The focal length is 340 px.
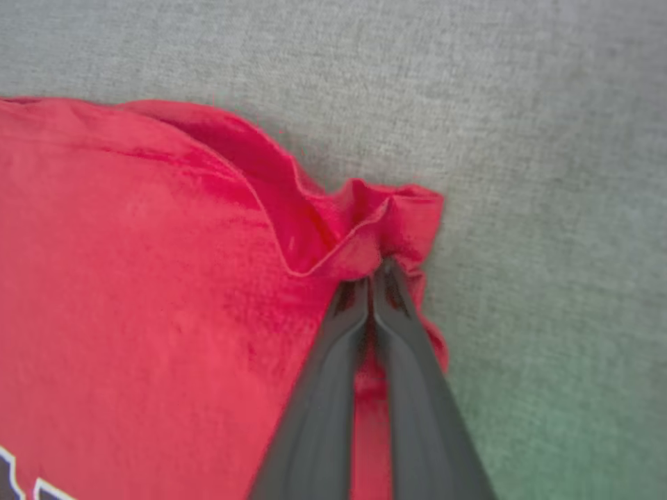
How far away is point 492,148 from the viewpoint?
8.7cm

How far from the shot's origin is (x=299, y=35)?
0.104m

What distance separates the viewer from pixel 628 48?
73 mm

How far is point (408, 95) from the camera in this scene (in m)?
0.093

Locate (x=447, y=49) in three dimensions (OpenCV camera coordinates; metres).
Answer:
(0.031, -0.055, 0.089)

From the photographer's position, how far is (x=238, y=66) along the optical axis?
11.2 cm

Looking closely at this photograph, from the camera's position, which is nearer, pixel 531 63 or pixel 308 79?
pixel 531 63

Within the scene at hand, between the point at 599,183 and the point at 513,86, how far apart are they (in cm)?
3.3

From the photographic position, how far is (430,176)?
9.3 centimetres

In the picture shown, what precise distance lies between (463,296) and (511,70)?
2.44 inches

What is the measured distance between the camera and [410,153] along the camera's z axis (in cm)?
9.4

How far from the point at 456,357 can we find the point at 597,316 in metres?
0.037

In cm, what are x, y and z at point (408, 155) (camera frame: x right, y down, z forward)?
(2.1, -2.7, 9.5)

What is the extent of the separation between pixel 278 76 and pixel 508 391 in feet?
0.377

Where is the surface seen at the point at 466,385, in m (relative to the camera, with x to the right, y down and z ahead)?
(0.037, 0.038, 0.092)

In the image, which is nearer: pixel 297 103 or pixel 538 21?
pixel 538 21

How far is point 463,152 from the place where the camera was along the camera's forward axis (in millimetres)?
90

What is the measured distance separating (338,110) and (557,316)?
3.30 inches

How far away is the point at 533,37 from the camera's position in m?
0.081

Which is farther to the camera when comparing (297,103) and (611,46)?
(297,103)

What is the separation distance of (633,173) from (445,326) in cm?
6.1
